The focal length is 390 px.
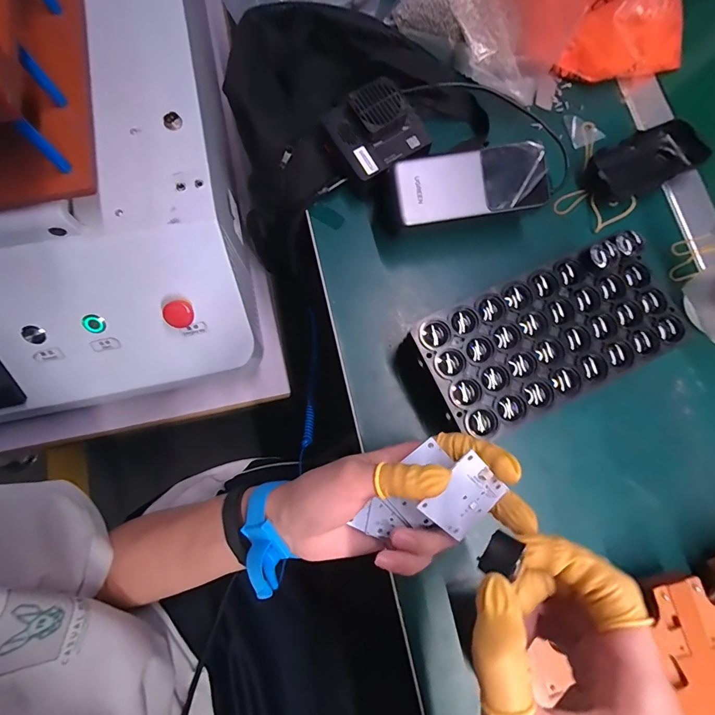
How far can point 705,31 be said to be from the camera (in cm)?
73.0

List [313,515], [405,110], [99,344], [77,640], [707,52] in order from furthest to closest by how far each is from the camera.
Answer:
[707,52] > [99,344] > [405,110] > [77,640] > [313,515]

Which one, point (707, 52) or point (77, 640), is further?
point (707, 52)

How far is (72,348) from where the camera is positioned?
0.410m

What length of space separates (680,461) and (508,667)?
289 mm

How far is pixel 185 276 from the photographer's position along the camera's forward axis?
401mm

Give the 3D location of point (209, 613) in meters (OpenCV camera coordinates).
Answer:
(-0.156, 0.270, 0.411)

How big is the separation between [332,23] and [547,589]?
18.09 inches

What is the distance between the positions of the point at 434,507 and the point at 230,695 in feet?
1.237

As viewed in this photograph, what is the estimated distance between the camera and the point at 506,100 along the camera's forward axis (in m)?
0.372

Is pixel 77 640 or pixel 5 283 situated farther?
pixel 5 283

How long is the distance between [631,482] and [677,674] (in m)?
0.129

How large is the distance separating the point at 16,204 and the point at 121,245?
7.9cm

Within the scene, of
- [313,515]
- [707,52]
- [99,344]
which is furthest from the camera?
[707,52]

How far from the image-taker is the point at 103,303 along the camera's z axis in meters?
0.396

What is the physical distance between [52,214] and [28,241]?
0.039 m

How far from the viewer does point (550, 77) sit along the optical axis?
0.388 meters

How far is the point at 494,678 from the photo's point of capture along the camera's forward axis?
0.148m

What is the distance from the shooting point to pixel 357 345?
1.164 ft

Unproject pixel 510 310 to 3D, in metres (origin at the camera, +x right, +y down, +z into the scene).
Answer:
(0.115, -0.035, 0.292)

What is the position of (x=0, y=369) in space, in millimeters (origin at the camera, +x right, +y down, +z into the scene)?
(-370, 12, 404)

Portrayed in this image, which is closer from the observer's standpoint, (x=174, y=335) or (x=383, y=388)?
(x=383, y=388)

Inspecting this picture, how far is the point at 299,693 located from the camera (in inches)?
17.66
